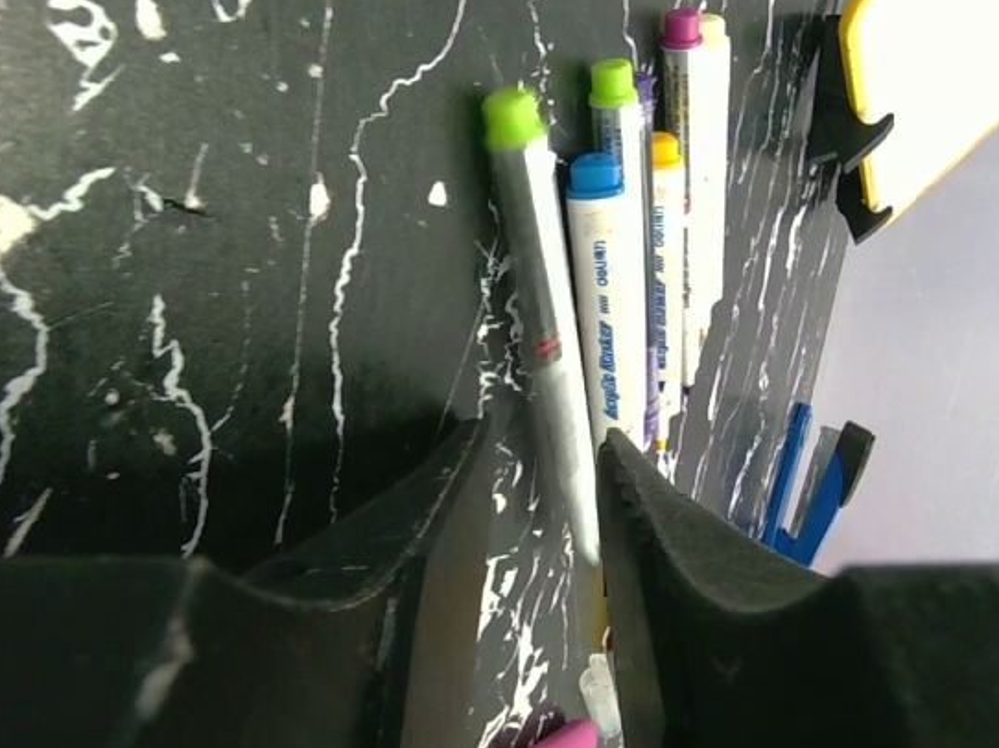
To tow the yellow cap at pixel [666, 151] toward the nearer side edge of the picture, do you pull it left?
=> No
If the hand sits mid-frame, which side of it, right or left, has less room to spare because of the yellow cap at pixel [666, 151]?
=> Right
